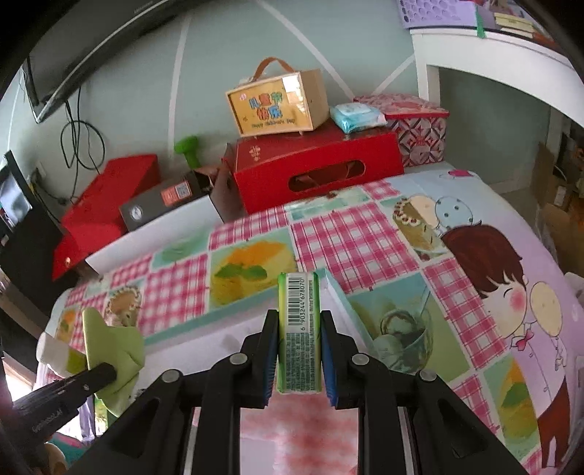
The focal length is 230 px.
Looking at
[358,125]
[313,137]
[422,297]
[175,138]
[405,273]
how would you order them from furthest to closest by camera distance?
[175,138], [313,137], [358,125], [405,273], [422,297]

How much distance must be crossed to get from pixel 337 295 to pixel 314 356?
102mm

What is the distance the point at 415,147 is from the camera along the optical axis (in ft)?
1.428

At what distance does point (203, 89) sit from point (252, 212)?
1.299 ft

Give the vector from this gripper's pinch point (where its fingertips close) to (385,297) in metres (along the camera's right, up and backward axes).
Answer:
(0.085, -0.002, -0.073)

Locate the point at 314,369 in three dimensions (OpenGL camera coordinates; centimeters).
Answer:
(0.8, -5.1, -9.3)

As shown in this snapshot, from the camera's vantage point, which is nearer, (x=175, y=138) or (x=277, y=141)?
(x=277, y=141)

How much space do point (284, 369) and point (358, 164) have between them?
0.394 m

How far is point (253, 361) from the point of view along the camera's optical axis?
75 millimetres

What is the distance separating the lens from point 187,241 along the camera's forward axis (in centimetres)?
33.3

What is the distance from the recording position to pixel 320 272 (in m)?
0.207

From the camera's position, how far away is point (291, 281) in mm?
113

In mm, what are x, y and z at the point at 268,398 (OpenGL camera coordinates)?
(-9, -47, -64)

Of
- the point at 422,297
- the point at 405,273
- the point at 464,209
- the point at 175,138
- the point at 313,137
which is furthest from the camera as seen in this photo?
the point at 175,138

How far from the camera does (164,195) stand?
0.344 meters

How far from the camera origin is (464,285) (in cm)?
18.2

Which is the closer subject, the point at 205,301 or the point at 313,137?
the point at 205,301

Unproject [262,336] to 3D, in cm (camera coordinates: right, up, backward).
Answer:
(-1.4, -3.3, -8.9)

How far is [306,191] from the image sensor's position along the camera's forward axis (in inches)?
15.65

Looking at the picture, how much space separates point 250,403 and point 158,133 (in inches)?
27.52

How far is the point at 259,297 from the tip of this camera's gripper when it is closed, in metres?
0.083

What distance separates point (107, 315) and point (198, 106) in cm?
54.5

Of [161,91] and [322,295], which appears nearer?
[322,295]

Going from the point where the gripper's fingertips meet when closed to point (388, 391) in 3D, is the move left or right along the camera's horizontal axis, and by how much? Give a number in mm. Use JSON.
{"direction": "right", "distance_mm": 27}

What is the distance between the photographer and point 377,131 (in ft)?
1.228

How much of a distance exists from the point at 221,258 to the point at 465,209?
0.340m

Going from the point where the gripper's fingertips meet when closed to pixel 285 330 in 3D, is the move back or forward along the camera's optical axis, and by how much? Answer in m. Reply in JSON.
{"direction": "back", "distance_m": 0.030}
